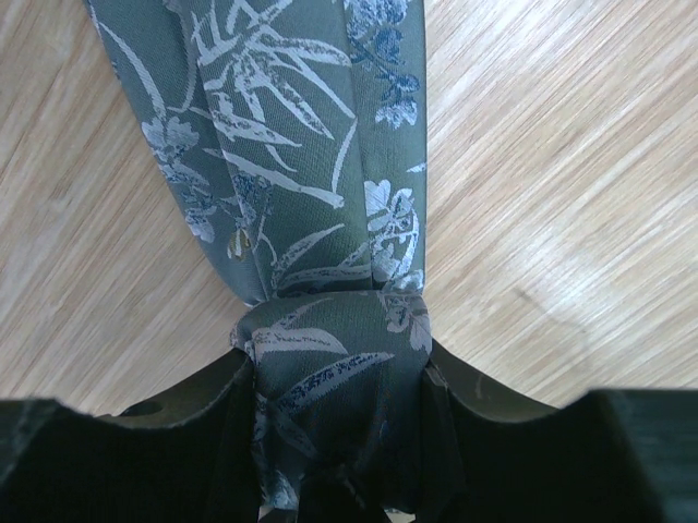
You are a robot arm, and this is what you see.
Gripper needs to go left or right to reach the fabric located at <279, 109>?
left

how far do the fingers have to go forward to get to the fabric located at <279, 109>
1.1cm

